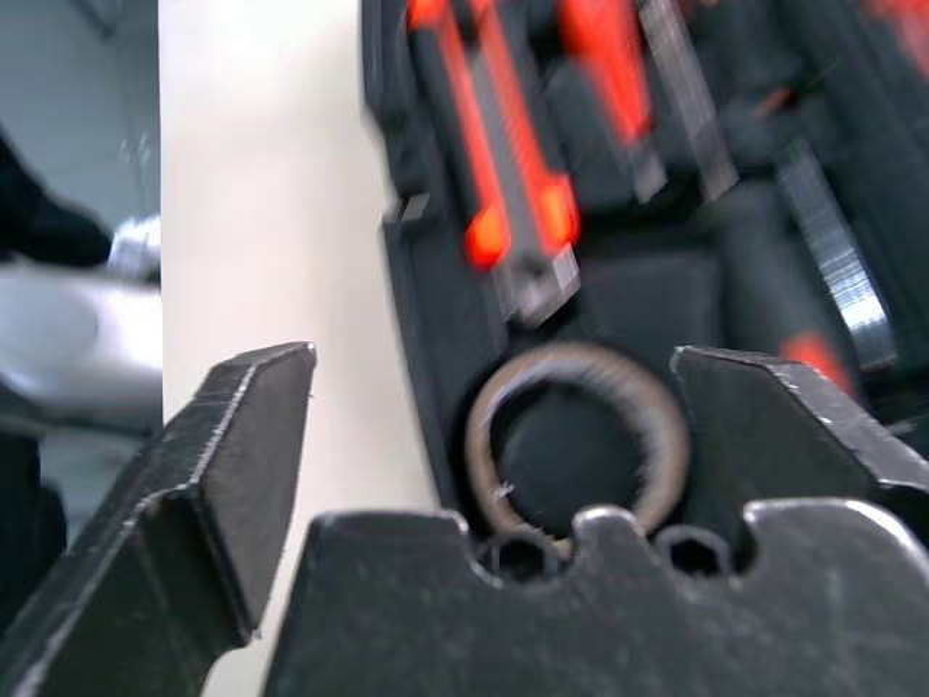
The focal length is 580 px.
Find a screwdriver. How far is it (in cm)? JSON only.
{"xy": [482, 87], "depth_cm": 18.3}
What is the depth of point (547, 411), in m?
0.147
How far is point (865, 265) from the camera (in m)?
0.154
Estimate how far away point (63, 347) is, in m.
0.364
